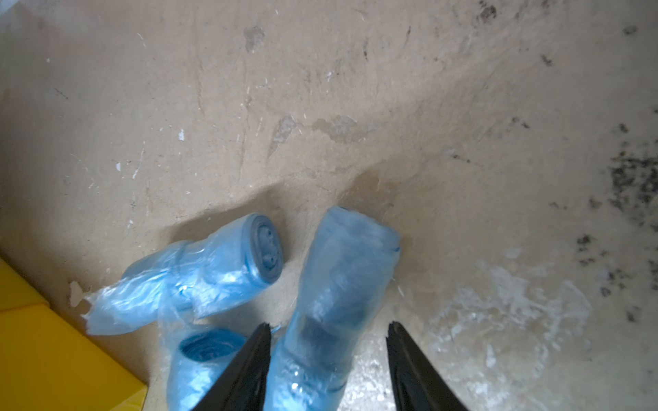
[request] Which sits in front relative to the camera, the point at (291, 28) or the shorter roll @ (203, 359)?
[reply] The shorter roll @ (203, 359).
